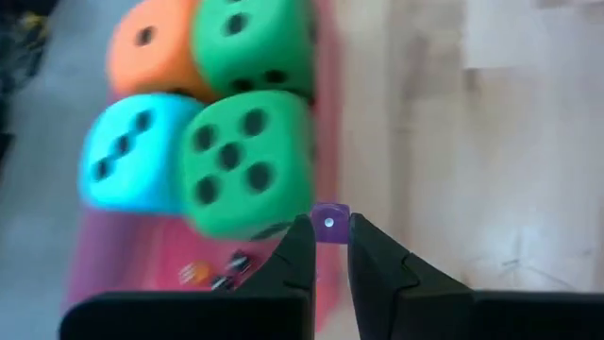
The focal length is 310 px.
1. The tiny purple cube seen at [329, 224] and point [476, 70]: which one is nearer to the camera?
the tiny purple cube seen at [329, 224]
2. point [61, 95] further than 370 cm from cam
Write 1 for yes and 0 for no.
0
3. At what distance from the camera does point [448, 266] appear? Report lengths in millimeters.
190 mm
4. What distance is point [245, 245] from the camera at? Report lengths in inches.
9.5 in
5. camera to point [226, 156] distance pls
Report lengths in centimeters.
17.2 cm
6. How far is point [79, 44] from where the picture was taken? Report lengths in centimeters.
205.3 cm
